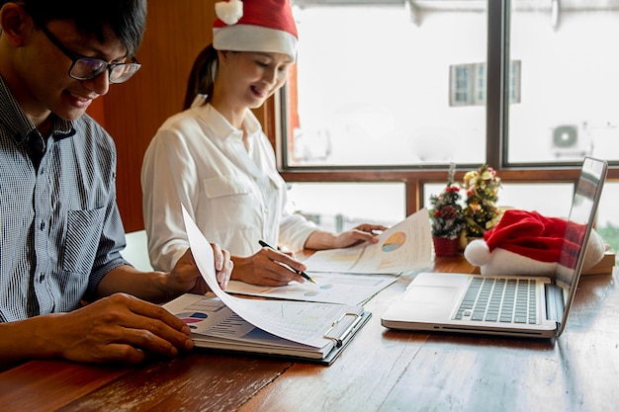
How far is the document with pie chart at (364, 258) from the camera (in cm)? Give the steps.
Edge pixels: (306, 269), (430, 219)
True span ≈ 37.5 cm
Span in pixels = sqrt((430 - 306)^2 + (269 - 219)^2) = 134 px
Focal length ≈ 600 px
Depth = focal length * true span / span in pixels = 600 * 37.5 / 134 = 167.9 cm
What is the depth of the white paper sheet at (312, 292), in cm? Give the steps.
Edge pixels: (228, 283), (384, 289)
True span ≈ 35.0 cm
Span in pixels = sqrt((384 - 228)^2 + (289 - 283)^2) = 156 px
Depth = focal length * true span / span in pixels = 600 * 35.0 / 156 = 134.6 cm
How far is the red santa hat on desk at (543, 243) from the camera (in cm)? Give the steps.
Edge pixels: (466, 246), (605, 248)
True span ≈ 34.0 cm
Span in pixels = sqrt((605 - 466)^2 + (248 - 246)^2) = 139 px
Depth = focal length * true span / span in pixels = 600 * 34.0 / 139 = 146.8 cm
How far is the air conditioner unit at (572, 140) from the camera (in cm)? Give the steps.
Edge pixels: (551, 142), (593, 142)
True span ≈ 18.7 cm
Span in pixels = 593 - 551 = 42 px
Depth = focal length * true span / span in pixels = 600 * 18.7 / 42 = 267.1 cm
